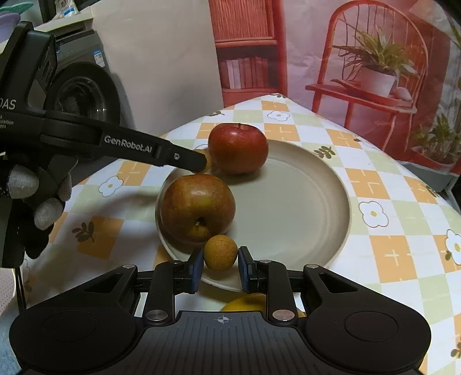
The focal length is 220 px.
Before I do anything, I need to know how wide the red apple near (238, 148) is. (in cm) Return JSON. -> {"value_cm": 6.8}
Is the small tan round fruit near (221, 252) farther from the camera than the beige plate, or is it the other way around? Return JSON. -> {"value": "beige plate"}
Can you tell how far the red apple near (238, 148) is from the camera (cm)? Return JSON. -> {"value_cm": 22.0}
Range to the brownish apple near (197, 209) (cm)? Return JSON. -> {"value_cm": 16.5}
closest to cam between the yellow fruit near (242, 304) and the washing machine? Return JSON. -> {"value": "yellow fruit"}
